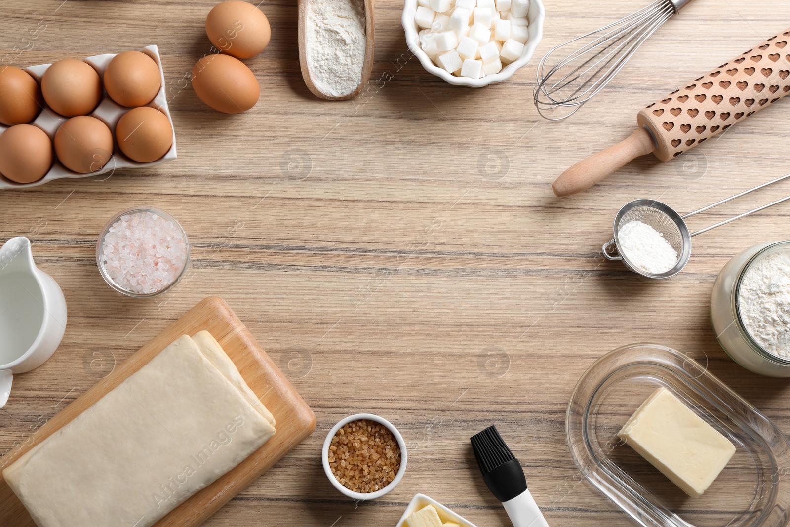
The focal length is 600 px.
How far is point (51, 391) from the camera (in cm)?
50.9
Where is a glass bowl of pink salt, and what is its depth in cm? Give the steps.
Pixel: (142, 252)
Endpoints: (98, 267), (186, 238)
Span in the image = √((186 − 98)² + (267 − 238)²) = 93 px
True span ≈ 7.7 cm
Distance from the camera = focal length × true span ÷ span in the image = 600 × 7.7 ÷ 93 = 49.7 cm
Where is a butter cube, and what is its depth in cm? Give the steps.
Pixel: (677, 442)
Endpoints: (638, 410), (718, 475)
Span in the image = √((718 − 638)² + (475 − 410)²) = 103 px
True span ≈ 8.6 cm
Distance from the camera = focal length × true span ÷ span in the image = 600 × 8.6 ÷ 103 = 50.1 cm
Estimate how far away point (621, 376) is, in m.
0.536
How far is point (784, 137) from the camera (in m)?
0.549
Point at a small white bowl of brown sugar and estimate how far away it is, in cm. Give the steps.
Pixel: (364, 457)
Endpoints: (351, 416), (377, 497)
Span in the image = √((377 − 351)² + (497 − 416)²) = 85 px
True span ≈ 7.0 cm
Distance from the camera = focal length × true span ÷ span in the image = 600 × 7.0 ÷ 85 = 49.4 cm
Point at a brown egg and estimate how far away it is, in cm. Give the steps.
Pixel: (225, 84)
Endpoints: (194, 66), (256, 101)
Span in the image = √((256 − 194)² + (101 − 66)²) = 71 px
True span ≈ 6.0 cm
Distance from the camera = focal length × true span ÷ span in the image = 600 × 6.0 ÷ 71 = 50.7 cm
